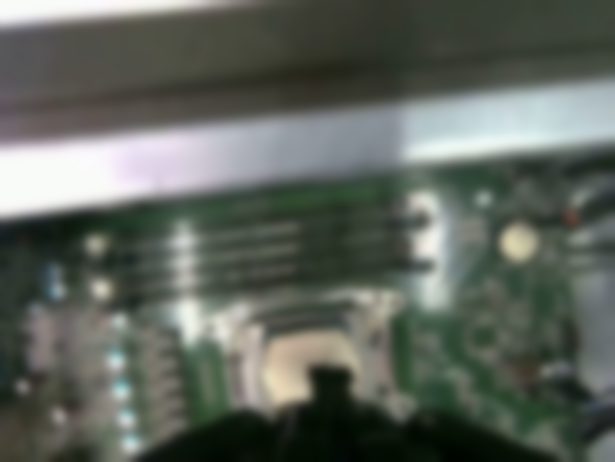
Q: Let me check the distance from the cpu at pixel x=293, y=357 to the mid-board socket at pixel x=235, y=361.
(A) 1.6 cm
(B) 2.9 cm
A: (B)
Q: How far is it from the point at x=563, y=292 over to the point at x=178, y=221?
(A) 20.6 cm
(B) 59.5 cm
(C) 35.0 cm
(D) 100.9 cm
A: (A)
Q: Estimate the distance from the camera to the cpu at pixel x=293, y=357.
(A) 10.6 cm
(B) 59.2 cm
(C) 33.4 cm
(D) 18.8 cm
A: (D)
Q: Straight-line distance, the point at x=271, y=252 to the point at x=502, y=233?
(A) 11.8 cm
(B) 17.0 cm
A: (A)
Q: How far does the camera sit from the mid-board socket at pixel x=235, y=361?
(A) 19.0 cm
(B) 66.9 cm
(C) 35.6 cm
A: (A)
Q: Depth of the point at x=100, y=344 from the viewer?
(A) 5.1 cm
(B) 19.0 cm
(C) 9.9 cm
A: (B)
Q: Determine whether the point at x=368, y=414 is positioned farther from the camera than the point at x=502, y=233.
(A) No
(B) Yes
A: (A)
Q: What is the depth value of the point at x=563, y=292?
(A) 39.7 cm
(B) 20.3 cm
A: (B)
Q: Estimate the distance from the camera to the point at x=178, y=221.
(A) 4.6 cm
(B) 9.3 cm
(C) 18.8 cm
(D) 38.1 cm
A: (C)
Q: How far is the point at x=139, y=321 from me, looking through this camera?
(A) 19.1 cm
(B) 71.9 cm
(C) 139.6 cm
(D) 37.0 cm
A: (A)
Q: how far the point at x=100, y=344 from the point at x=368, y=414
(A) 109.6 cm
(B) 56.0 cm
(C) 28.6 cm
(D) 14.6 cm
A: (D)
